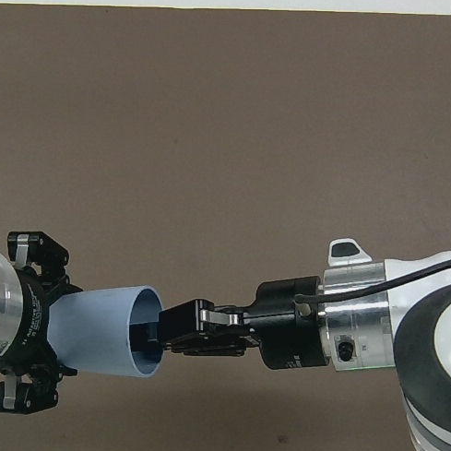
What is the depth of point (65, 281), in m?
0.534
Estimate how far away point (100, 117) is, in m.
0.881
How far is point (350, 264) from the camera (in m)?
0.504
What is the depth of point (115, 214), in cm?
86.3
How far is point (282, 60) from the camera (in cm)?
88.3
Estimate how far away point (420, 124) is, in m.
0.877
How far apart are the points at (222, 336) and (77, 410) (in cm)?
37.6
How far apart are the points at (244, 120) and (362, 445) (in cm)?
47.3
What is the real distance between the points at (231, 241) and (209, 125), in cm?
16.6
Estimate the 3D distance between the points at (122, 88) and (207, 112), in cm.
12.5
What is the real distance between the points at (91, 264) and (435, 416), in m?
0.576
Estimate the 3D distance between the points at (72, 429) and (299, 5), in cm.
66.9
